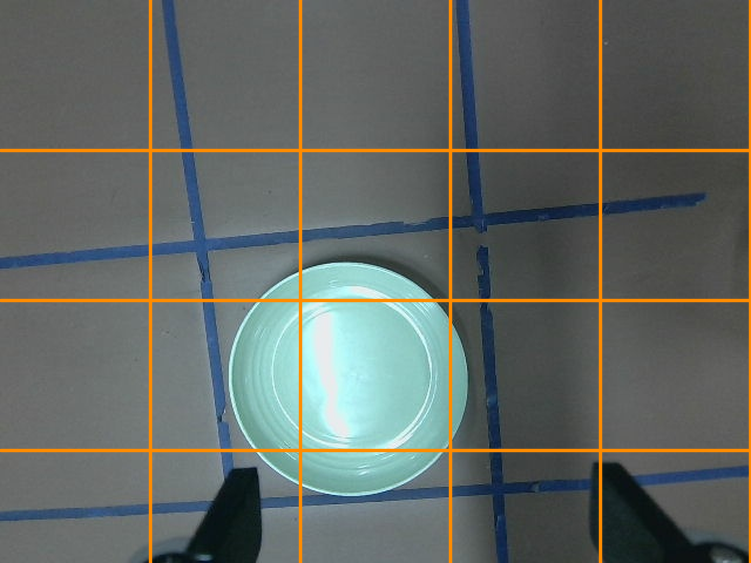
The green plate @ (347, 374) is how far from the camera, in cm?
Roughly 48.1 cm.
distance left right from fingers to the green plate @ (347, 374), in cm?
4.2 cm to the left.
